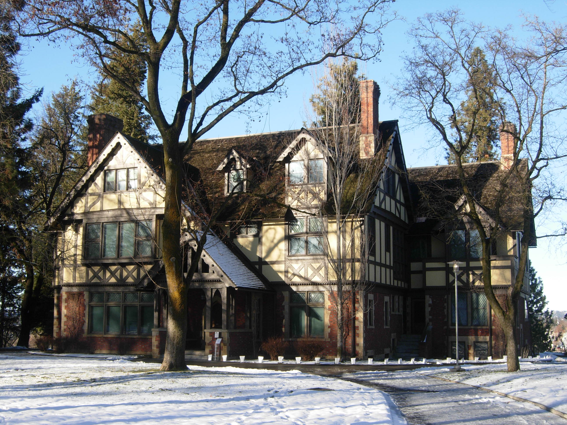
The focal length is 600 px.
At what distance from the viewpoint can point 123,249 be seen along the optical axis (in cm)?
2777

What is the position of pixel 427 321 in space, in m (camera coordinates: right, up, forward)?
(7.31, -5.51, 30.33)

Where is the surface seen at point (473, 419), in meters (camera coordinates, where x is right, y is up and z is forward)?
(3.69, -4.03, 11.66)

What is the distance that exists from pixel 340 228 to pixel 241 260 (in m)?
5.32

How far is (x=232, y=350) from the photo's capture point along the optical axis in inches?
988

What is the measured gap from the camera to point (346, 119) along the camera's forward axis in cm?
2506

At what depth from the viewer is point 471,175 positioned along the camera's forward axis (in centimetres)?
3284

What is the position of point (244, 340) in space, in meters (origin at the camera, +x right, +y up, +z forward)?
(-1.68, -5.57, 26.14)

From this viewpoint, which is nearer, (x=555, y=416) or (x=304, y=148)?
(x=555, y=416)

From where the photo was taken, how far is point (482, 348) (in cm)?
2909

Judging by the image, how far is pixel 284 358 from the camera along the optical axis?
1038 inches

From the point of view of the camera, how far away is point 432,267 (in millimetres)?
30953

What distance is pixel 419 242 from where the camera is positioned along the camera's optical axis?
104 ft

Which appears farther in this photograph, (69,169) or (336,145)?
(69,169)

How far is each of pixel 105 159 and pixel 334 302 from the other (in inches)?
498

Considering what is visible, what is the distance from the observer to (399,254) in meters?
30.8

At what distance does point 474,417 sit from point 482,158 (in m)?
39.8

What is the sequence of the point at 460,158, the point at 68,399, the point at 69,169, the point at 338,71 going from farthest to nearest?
the point at 69,169, the point at 338,71, the point at 460,158, the point at 68,399

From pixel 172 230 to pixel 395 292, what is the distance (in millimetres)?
15502

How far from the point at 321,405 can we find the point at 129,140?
19.4m

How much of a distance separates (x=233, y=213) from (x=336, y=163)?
19.3 feet

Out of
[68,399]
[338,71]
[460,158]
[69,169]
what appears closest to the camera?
[68,399]
